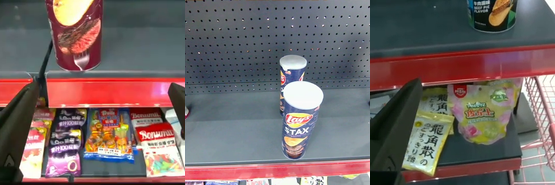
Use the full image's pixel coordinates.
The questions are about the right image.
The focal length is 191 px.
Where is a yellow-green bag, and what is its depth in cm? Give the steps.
Position in the image: (481, 111)
Endpoints: (454, 113), (510, 115)
Apparent size = √((510 − 454)² + (115 − 113)²) = 56 px
Actual size ≈ 15.5 cm
Depth = focal length × actual size ÷ apparent size = 191 × 15.5 ÷ 56 = 52.9 cm
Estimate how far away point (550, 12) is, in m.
0.274
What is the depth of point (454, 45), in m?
0.234
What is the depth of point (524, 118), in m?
1.206
